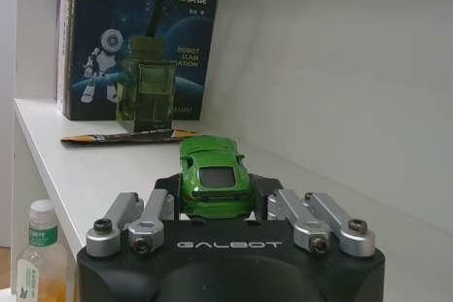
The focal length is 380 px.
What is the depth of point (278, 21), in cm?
42.5
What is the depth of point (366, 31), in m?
0.326
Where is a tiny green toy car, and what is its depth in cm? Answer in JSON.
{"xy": [216, 191], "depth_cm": 18.7}
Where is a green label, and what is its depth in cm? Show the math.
Location: (39, 237)
Edges: (29, 236), (56, 236)
Apparent size = 56 - 29 = 27 px
Real size ≈ 3.8 cm
Depth = focal length × real size / apparent size = 380 × 3.8 / 27 = 53.5 cm
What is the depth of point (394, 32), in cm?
30.5
